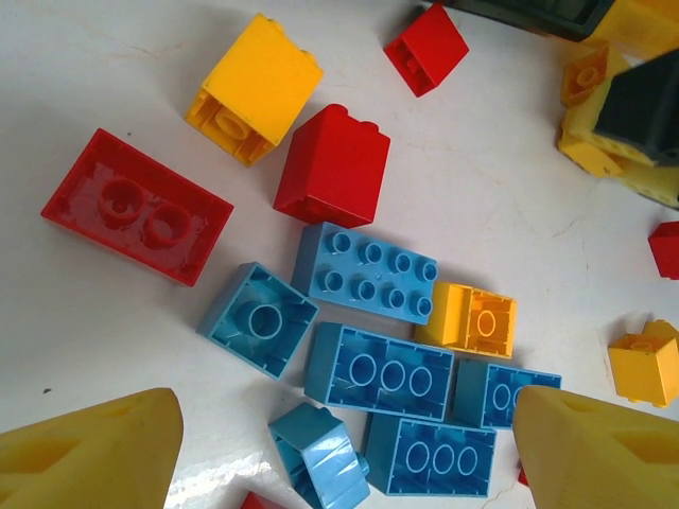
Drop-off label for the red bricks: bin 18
[request] Can you tell how far the blue legos at (382, 371) is from the camera?
[reply] 0.175 m.
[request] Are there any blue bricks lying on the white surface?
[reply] Yes, several blue bricks are lying on it.
[request] Camera-to-pixel (135, 336) range?
[reply] 0.148 m.
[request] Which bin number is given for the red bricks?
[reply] The red bricks go in bin 18.
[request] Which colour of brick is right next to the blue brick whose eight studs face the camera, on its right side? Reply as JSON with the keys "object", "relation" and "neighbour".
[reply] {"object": "yellow brick", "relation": "next to", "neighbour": "blue brick with eight studs"}
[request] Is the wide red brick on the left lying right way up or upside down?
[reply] It is upside down, with its hollow underside facing the camera.
